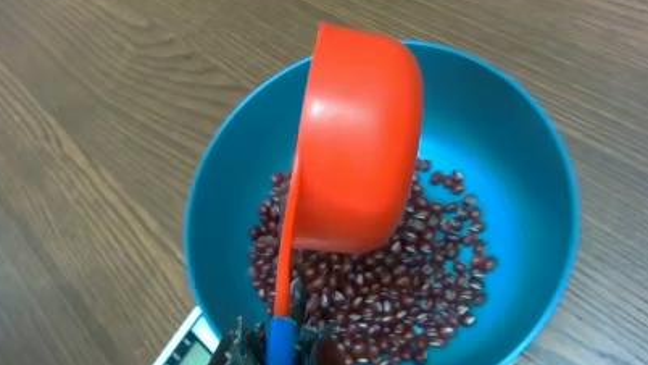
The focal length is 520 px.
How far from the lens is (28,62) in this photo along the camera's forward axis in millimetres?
491

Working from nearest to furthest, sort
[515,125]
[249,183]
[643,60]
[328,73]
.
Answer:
[328,73] < [515,125] < [249,183] < [643,60]

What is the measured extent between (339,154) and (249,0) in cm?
35.3

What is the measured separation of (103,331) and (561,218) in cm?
29.0

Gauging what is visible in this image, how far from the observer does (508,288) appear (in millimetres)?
249

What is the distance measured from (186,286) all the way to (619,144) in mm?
281

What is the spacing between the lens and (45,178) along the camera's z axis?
42.0 centimetres

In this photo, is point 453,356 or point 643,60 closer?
point 453,356

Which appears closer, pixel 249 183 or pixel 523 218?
pixel 523 218

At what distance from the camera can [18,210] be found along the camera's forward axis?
1.350 feet

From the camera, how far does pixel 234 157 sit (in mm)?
272

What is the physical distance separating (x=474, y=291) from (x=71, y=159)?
0.334m

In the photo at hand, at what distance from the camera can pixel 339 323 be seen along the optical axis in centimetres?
25.5

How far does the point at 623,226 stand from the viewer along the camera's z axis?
295 mm

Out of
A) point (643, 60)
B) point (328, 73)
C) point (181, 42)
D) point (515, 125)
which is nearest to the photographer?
point (328, 73)

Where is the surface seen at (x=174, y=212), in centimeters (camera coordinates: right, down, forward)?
(-10.8, 2.1, 37.3)

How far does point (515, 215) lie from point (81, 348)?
0.286 metres

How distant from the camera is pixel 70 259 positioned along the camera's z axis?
37.9cm

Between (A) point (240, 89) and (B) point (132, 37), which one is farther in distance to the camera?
(B) point (132, 37)

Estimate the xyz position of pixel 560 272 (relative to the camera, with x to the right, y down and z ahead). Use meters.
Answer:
(0.086, 0.033, 0.197)

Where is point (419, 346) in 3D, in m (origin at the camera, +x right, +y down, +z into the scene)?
(0.044, 0.075, 0.247)

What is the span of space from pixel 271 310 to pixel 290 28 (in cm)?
24.7

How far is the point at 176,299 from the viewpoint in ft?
1.124
